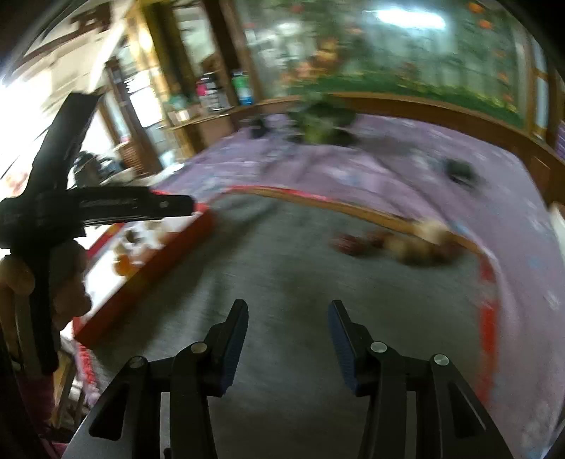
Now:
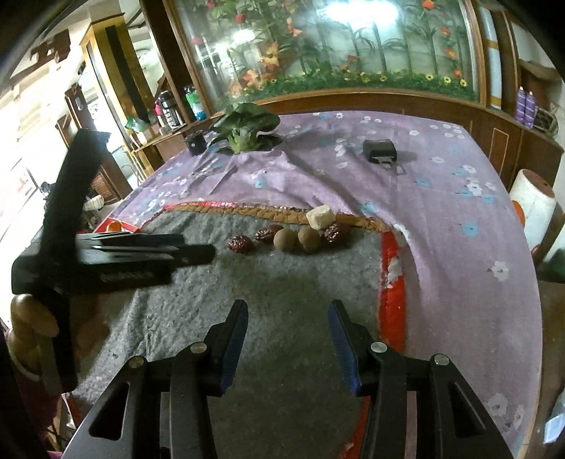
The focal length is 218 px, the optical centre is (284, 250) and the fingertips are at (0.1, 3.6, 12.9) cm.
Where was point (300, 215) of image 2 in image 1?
[405, 224]
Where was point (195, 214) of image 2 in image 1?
[281, 201]
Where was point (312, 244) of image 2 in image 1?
[424, 256]
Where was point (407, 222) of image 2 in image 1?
[494, 249]
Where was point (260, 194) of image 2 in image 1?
[356, 194]
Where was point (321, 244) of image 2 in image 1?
[433, 257]
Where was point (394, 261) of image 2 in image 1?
[492, 285]
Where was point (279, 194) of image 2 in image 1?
[378, 197]
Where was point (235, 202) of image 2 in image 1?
[329, 196]
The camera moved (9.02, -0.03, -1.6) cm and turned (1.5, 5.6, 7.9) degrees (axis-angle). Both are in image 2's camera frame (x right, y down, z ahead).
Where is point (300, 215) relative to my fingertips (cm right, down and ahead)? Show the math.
Match in image 1: (405, 224)
Lens distortion: too large to triangulate
Depth by eye ~ 23.7 cm
Right of the camera = (x - centre x) * depth / focal length = (300 - 284) * 23.7 / 218 = 1.7 cm
Down from the camera = (y - centre y) * depth / focal length = (215 - 250) * 23.7 / 218 = -3.8 cm
From the fingertips = (right, down, depth) - fingertips = (1.7, -3.8, 23.7) - (0.1, 3.6, 12.9) = (1.6, -7.4, 10.8) cm
Is that point where the fingertips would close? no
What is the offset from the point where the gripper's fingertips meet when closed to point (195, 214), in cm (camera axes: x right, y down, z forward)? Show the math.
Match in image 1: (281, 201)
Lens distortion: too large to triangulate
Depth by eye ~ 30.1 cm
Right of the camera ~ -13.3 cm
Down from the camera ~ -5.5 cm
From the fingertips = (right, down, depth) - fingertips = (-13.3, -5.5, 30.1) - (0.1, 3.6, 12.9) = (-13.4, -9.1, 17.2) cm
Is that point where the fingertips would close? no
